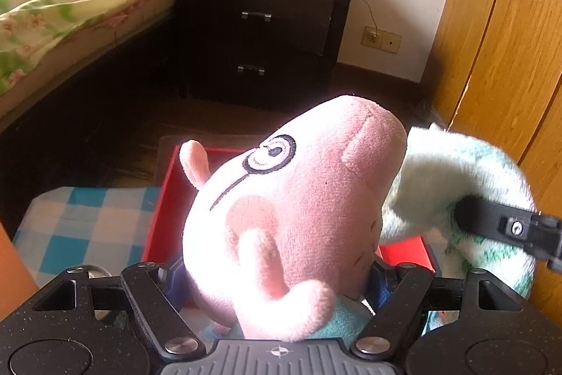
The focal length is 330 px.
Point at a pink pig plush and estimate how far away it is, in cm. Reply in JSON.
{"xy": [283, 229], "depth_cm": 9.2}
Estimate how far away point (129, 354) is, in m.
0.055
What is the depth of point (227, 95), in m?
1.106
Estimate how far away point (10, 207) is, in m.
0.403
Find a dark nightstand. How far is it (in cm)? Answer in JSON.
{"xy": [259, 36], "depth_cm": 95.7}
